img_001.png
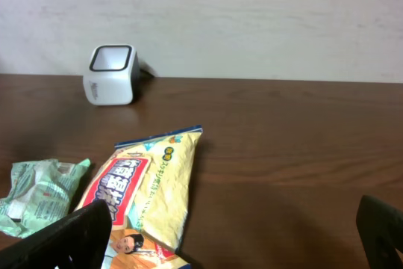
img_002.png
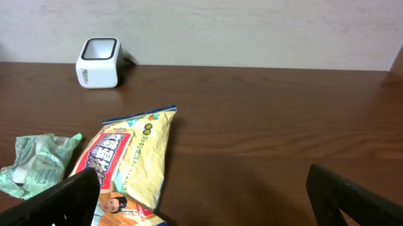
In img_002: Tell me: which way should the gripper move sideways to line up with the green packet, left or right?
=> Left.
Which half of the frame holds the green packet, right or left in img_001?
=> Left.
